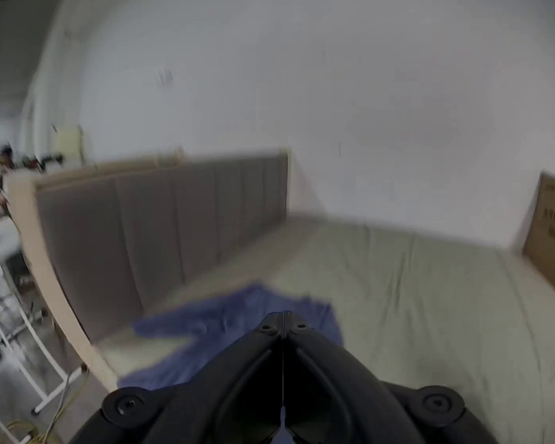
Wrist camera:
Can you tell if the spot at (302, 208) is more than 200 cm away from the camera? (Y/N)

N

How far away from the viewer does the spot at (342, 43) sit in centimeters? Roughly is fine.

92 cm

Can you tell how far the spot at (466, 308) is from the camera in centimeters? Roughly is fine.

46 cm

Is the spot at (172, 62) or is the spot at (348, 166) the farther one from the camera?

the spot at (172, 62)

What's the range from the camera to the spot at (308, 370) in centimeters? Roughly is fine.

7 cm

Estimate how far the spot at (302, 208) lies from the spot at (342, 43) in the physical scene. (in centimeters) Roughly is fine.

98 cm

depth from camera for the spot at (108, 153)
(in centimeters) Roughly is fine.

206 cm

